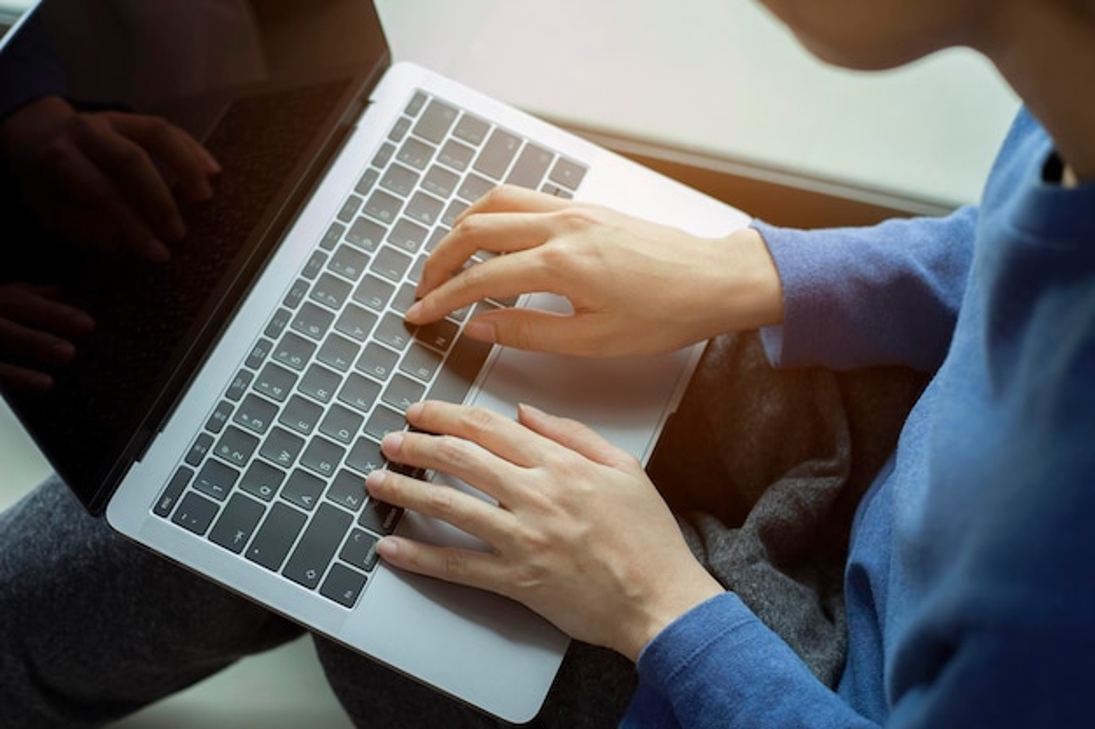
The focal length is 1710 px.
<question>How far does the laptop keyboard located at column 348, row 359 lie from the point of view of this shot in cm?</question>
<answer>Approximately 91.3 centimeters</answer>
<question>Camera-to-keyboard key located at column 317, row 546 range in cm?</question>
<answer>Approximately 86.3 centimeters</answer>
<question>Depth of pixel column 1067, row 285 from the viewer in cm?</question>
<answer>Approximately 68.7 centimeters</answer>
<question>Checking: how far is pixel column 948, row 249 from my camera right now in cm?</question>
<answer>Approximately 91.6 centimeters</answer>
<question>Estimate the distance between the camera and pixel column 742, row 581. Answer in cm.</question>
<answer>Approximately 86.9 centimeters</answer>
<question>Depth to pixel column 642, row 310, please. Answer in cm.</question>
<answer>Approximately 89.8 centimeters</answer>
